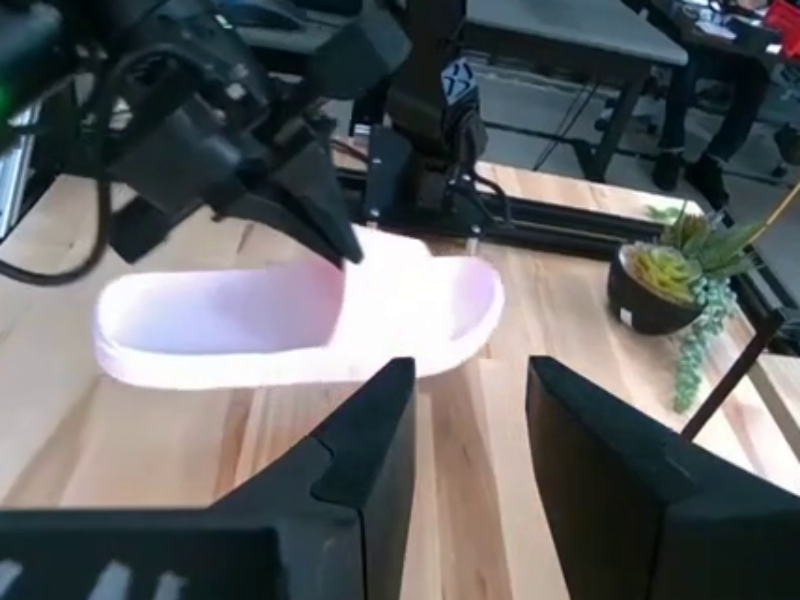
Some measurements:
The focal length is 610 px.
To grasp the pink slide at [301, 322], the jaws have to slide left.
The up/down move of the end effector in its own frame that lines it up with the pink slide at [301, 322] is 8cm down.
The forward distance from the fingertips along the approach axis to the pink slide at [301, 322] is 20cm.
